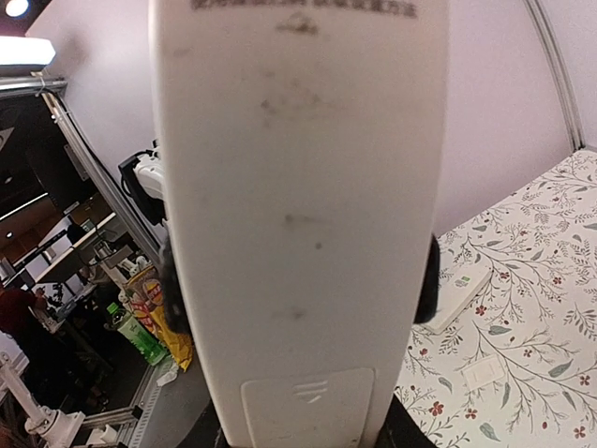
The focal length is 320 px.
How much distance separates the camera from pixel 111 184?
624 millimetres

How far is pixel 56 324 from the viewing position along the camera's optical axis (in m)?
2.220

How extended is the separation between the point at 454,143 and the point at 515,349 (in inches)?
16.80

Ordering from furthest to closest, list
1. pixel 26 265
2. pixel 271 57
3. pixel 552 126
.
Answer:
pixel 26 265 → pixel 552 126 → pixel 271 57

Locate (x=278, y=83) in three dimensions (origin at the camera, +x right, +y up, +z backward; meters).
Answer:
(-0.002, 0.017, -0.036)

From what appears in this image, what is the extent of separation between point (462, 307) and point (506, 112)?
1.444 ft

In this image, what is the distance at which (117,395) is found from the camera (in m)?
2.193

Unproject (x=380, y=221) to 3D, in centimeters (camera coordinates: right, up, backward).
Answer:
(1.0, 0.0, -4.0)

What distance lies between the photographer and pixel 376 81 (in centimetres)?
3.8

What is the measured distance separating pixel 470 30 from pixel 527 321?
1.792 feet

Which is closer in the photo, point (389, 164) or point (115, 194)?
point (389, 164)

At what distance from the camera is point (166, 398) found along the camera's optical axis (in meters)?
0.620

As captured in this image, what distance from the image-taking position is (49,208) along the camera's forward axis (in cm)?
351.7

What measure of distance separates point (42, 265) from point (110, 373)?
150.3 cm

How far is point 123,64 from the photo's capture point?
529mm

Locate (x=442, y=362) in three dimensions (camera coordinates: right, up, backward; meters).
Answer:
(0.194, -0.186, -0.373)

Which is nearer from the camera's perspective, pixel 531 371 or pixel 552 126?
pixel 531 371

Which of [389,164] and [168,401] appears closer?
[389,164]

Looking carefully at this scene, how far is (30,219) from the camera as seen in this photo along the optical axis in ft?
11.010

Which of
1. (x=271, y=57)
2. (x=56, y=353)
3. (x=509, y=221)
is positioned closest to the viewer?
(x=271, y=57)

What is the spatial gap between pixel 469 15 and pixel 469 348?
0.610 metres

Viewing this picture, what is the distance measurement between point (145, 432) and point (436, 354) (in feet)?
1.993

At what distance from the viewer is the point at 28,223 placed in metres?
3.328
